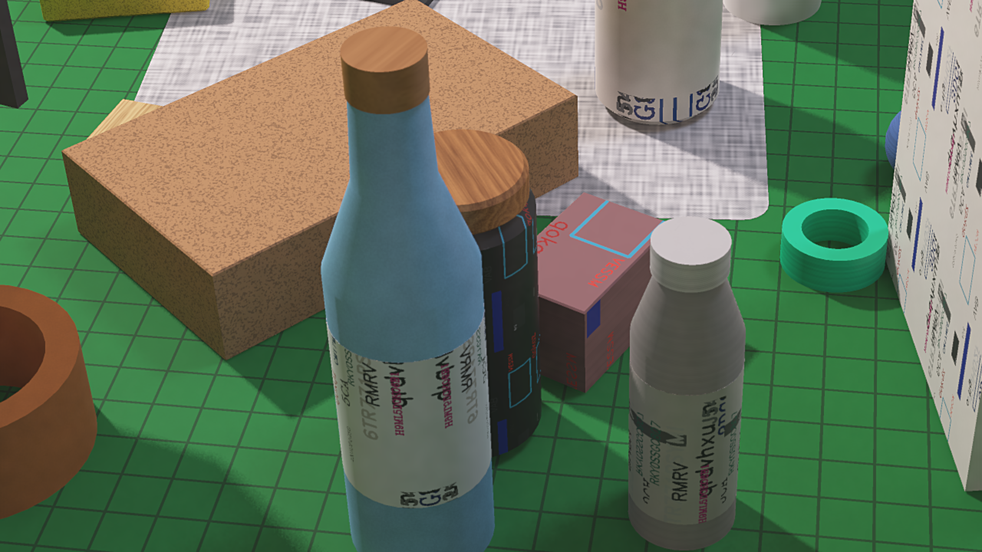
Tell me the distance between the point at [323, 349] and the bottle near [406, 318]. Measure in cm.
Around 20.5 centimeters.
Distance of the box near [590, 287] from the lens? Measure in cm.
Around 85.0 centimeters.
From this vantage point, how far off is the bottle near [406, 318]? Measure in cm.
Around 69.7 centimeters.
